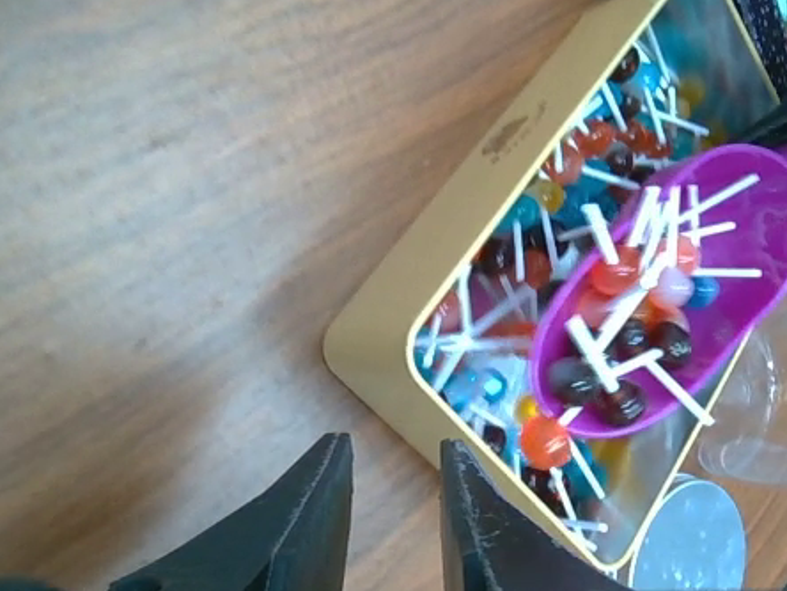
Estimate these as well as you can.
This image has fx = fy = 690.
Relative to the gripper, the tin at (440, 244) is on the right.
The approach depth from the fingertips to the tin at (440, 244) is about 8 cm.
